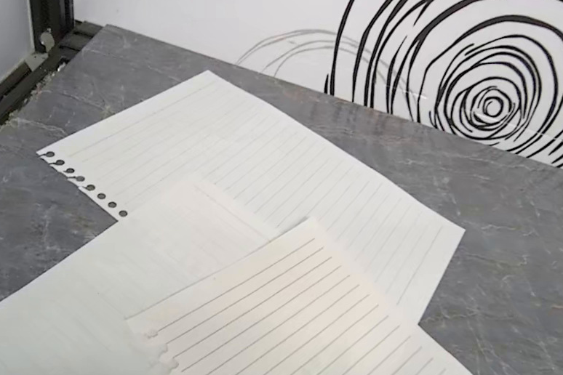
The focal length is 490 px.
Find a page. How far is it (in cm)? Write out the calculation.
Pixel: (206, 130)
Edges: (110, 117), (437, 284)
Apparent size = sqrt((437 - 110)^2 + (284 - 117)^2) = 367 px
Real size: about 25.4 cm
Depth = focal length * real size / apparent size = 490 * 25.4 / 367 = 33.9 cm
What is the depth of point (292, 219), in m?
0.33
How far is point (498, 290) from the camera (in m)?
0.33
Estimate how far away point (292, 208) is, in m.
0.34
